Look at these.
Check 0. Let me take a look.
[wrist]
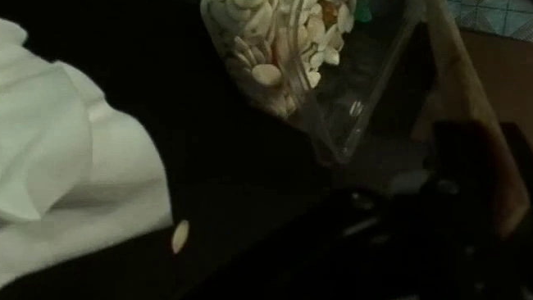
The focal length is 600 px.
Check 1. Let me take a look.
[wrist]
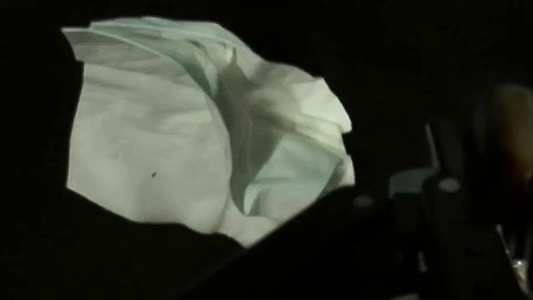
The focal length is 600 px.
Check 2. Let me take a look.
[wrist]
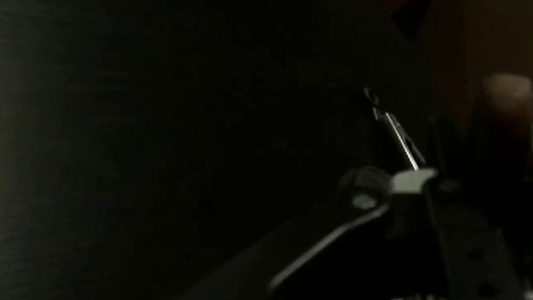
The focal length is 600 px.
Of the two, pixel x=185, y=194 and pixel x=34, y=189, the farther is pixel x=185, y=194.
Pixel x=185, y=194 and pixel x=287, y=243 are 231 mm apart.
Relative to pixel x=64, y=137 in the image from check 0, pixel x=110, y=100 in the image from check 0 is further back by 77 mm.
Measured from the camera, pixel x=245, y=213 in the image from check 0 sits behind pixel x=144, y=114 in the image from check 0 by 105 mm.
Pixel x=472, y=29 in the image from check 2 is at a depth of 2162 mm.
